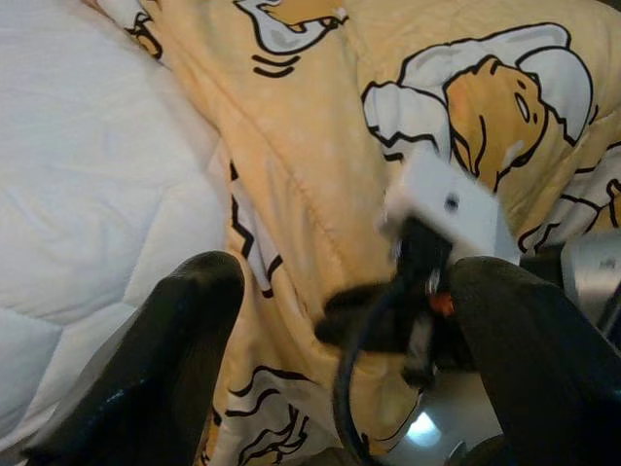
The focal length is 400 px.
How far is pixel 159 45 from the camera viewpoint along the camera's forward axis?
388 mm

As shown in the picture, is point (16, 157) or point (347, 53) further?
point (347, 53)

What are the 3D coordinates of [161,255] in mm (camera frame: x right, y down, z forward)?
(-104, 16, 277)

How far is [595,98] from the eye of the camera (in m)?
0.464

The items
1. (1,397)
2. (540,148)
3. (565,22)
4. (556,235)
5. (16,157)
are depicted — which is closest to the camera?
(1,397)

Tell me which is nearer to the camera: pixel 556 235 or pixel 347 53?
pixel 347 53

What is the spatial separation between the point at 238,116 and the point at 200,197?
0.216ft

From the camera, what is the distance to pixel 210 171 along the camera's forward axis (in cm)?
30.7

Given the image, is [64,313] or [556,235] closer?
[64,313]

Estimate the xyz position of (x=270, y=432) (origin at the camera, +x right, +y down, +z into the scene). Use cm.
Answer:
(-3.4, 17.0, 33.5)

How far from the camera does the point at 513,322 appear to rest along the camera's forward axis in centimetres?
7.3

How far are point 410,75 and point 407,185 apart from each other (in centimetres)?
27.8

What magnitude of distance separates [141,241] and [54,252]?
0.054 metres

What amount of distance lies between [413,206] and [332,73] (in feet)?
0.728

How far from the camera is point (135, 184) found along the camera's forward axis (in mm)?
298

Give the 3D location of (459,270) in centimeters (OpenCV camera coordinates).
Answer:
(3.8, 1.0, 10.1)

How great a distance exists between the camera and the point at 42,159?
0.309 meters

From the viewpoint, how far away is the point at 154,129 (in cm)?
33.6

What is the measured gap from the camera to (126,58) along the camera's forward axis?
1.369 feet

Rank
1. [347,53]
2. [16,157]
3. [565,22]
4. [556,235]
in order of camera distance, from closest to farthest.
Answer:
[16,157] < [347,53] < [565,22] < [556,235]

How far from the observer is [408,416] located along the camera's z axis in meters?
0.361

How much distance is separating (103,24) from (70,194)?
0.301 m

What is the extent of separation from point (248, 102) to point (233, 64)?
5.0 cm
